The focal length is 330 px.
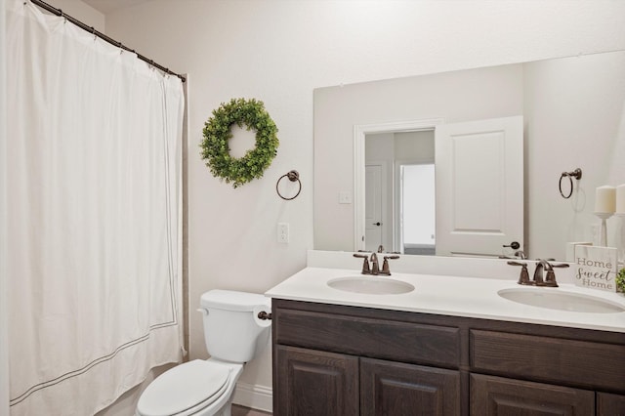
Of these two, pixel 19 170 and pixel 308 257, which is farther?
pixel 308 257

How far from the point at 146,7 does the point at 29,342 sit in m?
2.28

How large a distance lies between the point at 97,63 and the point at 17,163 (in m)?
0.64

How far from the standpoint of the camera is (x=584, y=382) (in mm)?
1085

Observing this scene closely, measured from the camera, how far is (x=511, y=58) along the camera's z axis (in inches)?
65.4

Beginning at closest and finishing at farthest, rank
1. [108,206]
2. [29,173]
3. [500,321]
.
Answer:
[500,321], [29,173], [108,206]

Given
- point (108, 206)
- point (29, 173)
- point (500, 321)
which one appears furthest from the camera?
point (108, 206)

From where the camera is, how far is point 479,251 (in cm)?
171

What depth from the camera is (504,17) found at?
1.67m

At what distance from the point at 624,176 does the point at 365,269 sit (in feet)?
4.00

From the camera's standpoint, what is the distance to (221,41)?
2.22 m

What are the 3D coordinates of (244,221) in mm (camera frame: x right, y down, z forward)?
(-441, 86, 2166)

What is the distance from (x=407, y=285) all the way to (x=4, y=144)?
1.67 m

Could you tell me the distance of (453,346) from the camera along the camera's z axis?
122 cm

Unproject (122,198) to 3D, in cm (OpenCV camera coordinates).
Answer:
(-102, -5, 179)

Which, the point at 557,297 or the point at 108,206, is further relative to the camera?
the point at 108,206

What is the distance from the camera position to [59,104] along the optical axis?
1.49 meters

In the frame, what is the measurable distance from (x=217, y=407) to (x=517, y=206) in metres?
1.70

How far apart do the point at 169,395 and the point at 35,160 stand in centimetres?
116

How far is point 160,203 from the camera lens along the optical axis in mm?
2045

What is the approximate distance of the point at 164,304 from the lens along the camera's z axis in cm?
205

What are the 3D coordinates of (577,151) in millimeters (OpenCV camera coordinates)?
(1234, -261, 1551)

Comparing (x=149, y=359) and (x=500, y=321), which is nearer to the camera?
(x=500, y=321)
